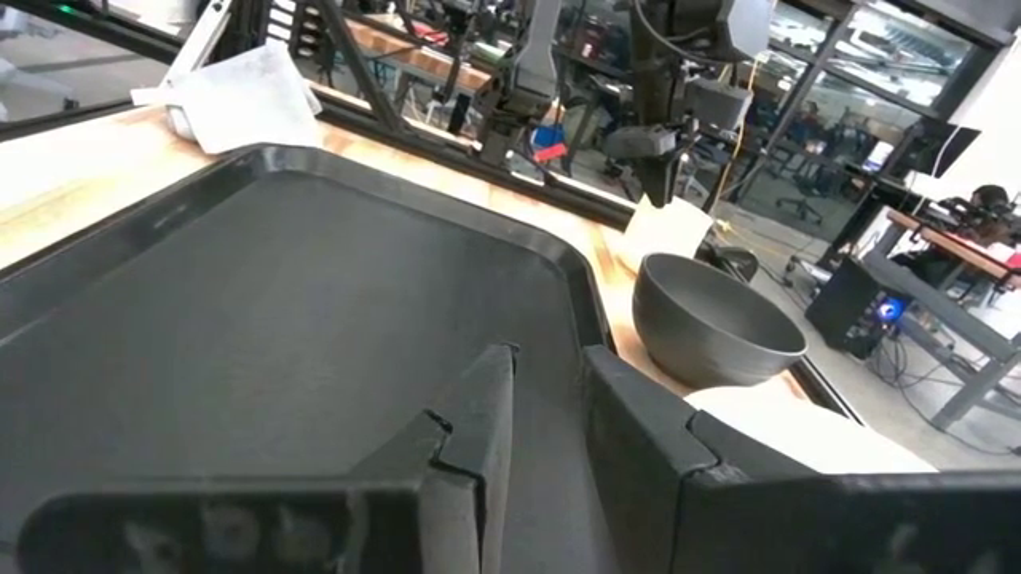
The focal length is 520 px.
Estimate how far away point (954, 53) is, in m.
4.501
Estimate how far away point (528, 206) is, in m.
0.697
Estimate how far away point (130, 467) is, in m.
0.216
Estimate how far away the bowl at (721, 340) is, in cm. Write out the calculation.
True span ~ 12.8 cm
Edges: (634, 293), (785, 369)
Apparent span = sqrt((785 - 634)**2 + (369 - 293)**2) = 169 px
Distance from the camera = focal length * true span / apparent span = 520 * 12.8 / 169 = 39.4 cm
